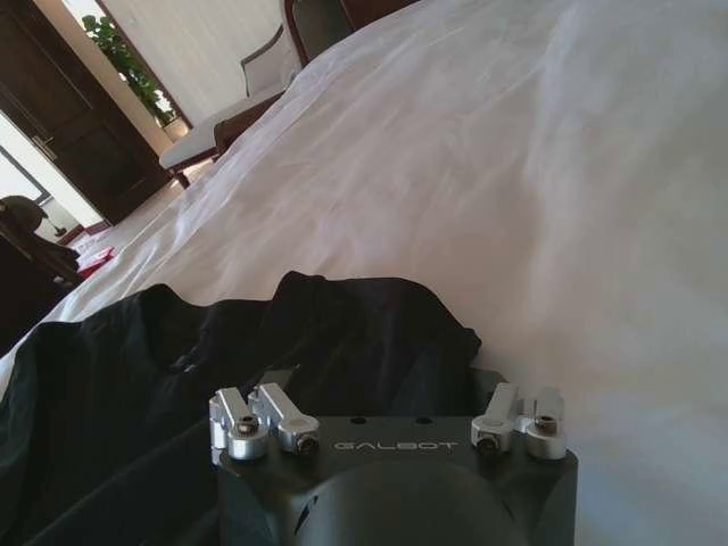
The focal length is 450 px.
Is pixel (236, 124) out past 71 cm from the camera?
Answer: yep
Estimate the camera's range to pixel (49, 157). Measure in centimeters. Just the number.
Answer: 396.9
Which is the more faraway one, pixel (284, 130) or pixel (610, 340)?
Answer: pixel (284, 130)
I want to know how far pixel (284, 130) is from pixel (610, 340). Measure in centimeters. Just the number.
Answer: 59.3
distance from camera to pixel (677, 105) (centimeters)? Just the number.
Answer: 25.1
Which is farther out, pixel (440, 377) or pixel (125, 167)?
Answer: pixel (125, 167)
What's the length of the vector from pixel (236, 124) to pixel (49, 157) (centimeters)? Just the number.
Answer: 345.1
